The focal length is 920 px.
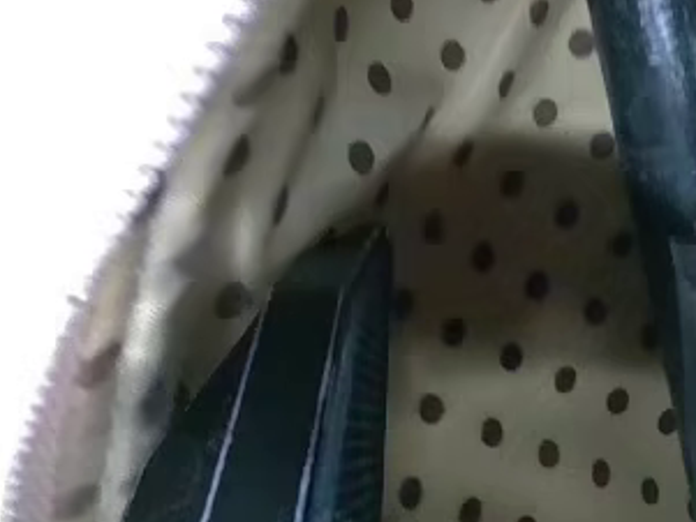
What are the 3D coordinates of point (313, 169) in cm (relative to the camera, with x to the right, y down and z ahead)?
(-0.3, -0.9, 8.9)

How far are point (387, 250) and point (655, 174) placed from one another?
29mm

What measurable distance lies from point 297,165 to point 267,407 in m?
0.026

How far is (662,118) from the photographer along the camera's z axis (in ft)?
0.292

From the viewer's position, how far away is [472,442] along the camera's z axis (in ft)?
0.366

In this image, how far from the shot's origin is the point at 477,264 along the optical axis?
10.4 centimetres

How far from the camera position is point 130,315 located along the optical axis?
0.072 m

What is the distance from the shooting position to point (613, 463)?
11.2 centimetres

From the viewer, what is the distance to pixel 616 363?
0.109m

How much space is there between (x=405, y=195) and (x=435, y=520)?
40 millimetres

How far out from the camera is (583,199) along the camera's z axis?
0.335 ft

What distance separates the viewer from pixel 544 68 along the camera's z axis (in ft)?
0.323

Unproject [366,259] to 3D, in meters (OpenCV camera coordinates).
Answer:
(0.002, 0.000, 0.085)

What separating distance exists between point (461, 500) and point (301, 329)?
5.0 cm

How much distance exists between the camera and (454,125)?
0.324ft

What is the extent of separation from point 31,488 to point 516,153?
0.058 metres

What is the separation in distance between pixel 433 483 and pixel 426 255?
0.094 ft

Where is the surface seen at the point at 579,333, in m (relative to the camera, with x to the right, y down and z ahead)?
(0.027, 0.009, 0.106)
